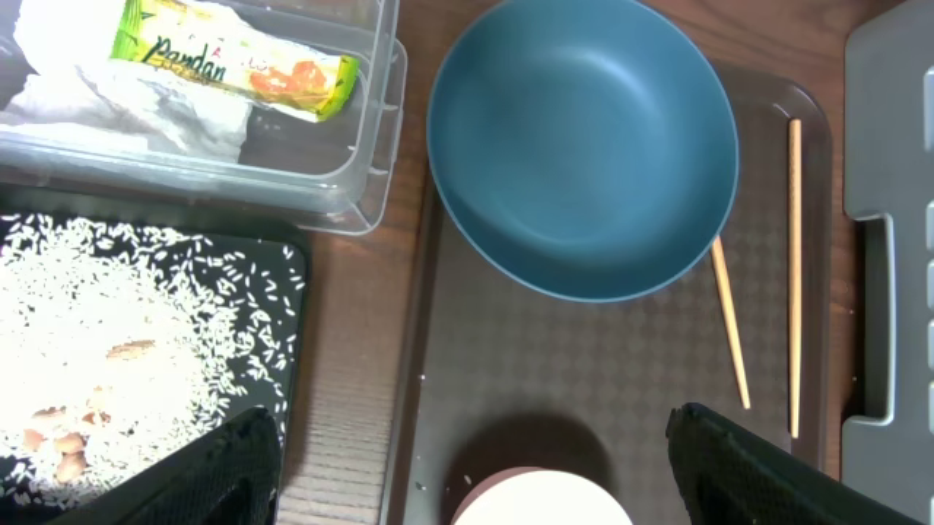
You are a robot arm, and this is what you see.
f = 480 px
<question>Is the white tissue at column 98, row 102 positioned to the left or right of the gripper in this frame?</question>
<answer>left</answer>
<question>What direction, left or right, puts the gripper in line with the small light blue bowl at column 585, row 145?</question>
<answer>right</answer>
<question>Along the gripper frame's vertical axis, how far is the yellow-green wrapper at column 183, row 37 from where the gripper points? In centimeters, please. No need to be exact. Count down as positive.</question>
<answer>-7</answer>
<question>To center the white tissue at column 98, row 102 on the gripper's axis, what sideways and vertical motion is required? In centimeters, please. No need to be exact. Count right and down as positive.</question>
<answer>-21, -4</answer>
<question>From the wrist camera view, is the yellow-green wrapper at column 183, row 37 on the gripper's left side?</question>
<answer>Yes</answer>
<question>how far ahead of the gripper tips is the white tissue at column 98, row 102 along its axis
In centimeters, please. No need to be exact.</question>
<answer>21</answer>
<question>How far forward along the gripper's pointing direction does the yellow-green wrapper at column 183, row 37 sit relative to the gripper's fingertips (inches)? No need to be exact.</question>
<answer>10</answer>
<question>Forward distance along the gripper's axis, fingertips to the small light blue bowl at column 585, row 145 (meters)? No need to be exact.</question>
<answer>0.27</answer>
